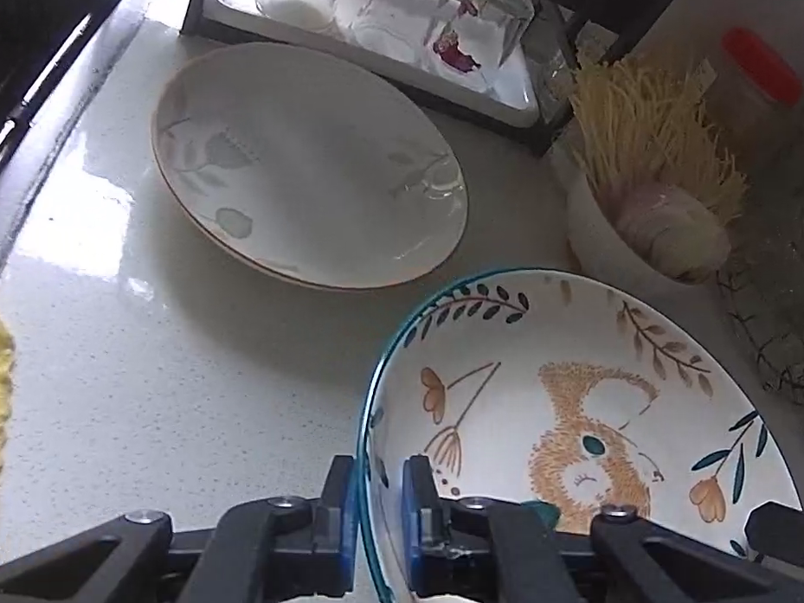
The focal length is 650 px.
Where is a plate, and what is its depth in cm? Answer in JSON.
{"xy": [285, 150], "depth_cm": 37.3}
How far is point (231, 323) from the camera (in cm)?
30.8
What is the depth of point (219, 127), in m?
0.357
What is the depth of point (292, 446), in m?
0.289
